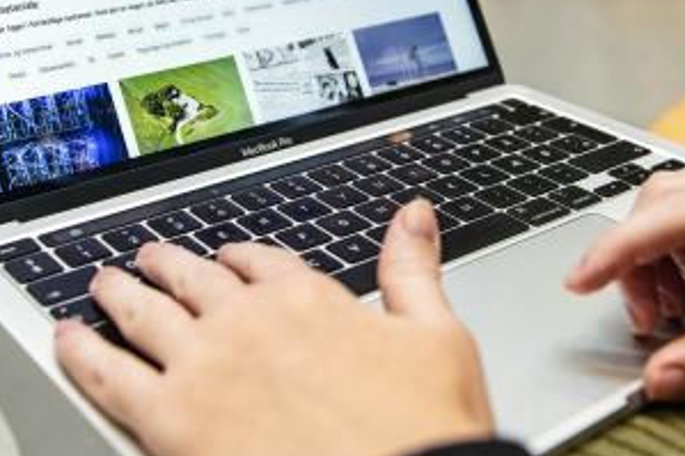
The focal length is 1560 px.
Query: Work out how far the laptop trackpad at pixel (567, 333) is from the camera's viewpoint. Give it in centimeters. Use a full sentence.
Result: From the lens, the laptop trackpad at pixel (567, 333) is about 56.1cm away.
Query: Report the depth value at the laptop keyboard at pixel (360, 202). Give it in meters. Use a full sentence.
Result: In camera coordinates, the laptop keyboard at pixel (360, 202) has a depth of 0.649m.
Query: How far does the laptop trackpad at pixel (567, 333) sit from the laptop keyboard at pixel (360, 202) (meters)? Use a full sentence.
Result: The Euclidean distance from the laptop keyboard at pixel (360, 202) to the laptop trackpad at pixel (567, 333) measures 0.120m.
